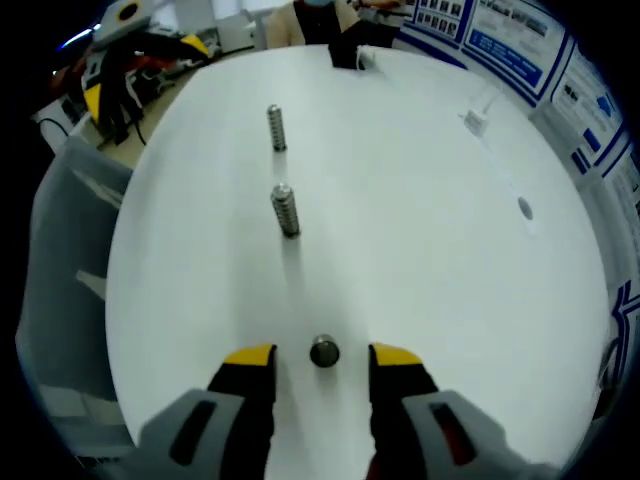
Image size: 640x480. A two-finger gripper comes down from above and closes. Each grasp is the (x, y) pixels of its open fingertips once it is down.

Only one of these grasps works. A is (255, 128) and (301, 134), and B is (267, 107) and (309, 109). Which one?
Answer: A

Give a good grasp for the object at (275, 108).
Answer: [[260, 133], [293, 127]]

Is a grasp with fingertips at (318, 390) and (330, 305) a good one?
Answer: Yes

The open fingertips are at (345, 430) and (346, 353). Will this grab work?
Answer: No

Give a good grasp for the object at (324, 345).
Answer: [[295, 354], [353, 342]]

